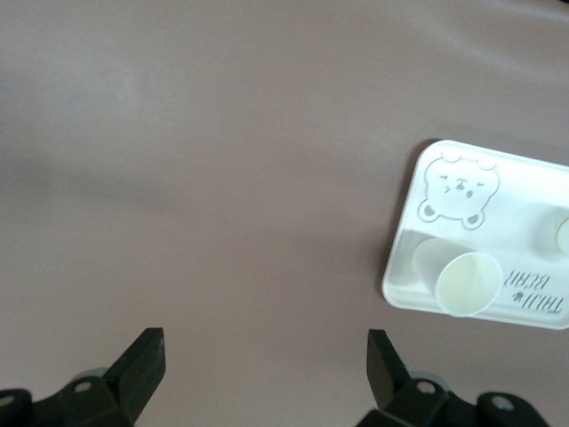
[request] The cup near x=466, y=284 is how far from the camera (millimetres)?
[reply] Close to 404 mm.
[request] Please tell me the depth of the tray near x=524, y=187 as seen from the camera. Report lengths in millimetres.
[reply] It's 440 mm away.
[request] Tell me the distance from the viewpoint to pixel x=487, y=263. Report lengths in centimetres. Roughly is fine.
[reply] It's 39 cm away.
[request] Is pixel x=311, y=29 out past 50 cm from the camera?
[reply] No
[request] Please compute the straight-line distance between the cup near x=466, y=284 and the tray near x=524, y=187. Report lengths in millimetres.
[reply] approx 156 mm
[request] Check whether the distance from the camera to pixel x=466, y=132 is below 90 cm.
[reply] Yes
